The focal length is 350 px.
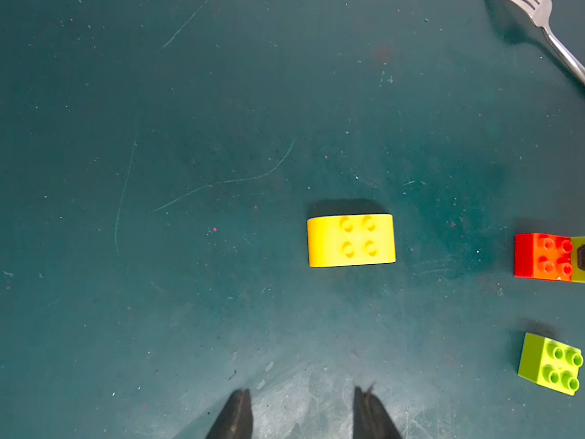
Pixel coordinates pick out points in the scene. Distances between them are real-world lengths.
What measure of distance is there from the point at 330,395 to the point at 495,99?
25.5 centimetres

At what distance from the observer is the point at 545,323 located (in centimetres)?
26.9

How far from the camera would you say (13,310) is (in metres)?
0.221

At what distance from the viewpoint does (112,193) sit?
23.6 cm

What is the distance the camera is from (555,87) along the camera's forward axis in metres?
0.293

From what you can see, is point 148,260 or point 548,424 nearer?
point 148,260

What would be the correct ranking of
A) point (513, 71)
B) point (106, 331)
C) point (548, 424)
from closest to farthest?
point (106, 331) → point (548, 424) → point (513, 71)

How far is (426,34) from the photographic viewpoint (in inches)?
11.04

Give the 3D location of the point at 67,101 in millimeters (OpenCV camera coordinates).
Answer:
(-149, -74, 238)

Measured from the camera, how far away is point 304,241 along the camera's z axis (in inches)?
9.83

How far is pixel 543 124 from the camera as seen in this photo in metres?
0.288

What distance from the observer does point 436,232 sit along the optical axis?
0.866ft

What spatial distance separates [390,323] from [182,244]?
156 mm

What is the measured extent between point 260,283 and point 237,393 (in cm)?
6.9

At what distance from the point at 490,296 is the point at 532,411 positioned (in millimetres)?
87

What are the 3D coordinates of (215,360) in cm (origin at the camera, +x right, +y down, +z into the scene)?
(-5.1, 8.7, 23.3)

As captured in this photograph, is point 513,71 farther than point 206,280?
Yes

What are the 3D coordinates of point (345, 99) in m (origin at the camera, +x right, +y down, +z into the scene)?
(0.041, -0.086, 0.265)

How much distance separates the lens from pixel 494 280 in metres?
0.266

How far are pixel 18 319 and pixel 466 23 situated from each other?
38.5 centimetres

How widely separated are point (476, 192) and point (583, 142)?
115mm

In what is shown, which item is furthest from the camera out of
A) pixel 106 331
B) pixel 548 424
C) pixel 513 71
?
pixel 513 71

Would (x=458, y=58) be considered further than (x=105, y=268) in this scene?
Yes
